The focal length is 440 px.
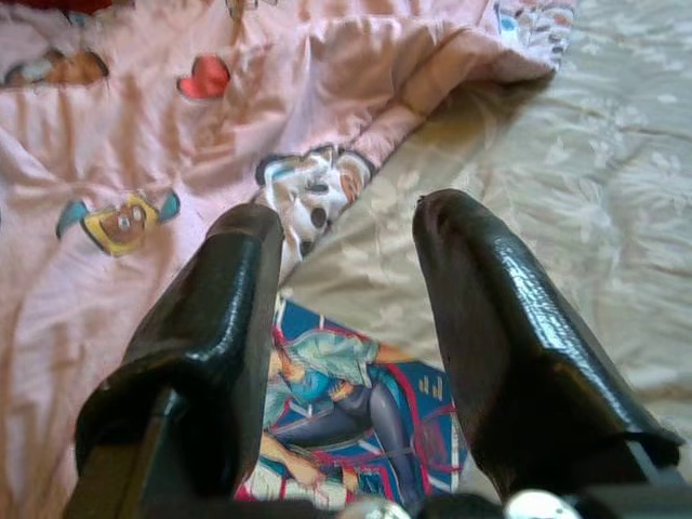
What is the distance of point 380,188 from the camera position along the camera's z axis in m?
0.47

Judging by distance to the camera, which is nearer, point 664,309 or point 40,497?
point 40,497

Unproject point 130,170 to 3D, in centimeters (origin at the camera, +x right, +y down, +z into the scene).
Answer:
(-22.5, -8.9, 45.4)

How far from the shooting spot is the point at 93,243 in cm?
39.5

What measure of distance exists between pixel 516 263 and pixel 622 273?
1.362ft

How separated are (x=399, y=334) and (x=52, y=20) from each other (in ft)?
2.51

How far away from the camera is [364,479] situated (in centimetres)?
29.9

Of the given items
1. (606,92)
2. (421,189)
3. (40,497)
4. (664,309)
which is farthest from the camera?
(606,92)

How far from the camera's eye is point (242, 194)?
435 millimetres

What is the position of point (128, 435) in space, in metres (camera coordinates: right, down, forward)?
(-0.031, 0.026, 0.061)

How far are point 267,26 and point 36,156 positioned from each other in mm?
349

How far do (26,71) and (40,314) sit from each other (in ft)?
1.35

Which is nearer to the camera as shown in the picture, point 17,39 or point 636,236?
point 636,236

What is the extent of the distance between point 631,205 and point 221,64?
1.603ft

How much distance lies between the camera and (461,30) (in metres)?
0.48

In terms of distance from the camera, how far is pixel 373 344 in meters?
0.36

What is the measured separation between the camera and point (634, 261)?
41.3 cm

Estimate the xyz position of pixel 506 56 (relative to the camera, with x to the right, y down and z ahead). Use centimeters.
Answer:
(19.2, -23.1, 49.6)

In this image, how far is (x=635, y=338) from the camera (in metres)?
0.36

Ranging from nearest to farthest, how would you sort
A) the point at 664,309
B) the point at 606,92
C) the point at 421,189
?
the point at 664,309
the point at 421,189
the point at 606,92

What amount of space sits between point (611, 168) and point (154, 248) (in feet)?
1.63

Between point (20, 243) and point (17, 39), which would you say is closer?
point (20, 243)

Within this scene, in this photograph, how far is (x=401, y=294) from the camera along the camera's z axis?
39.4 centimetres
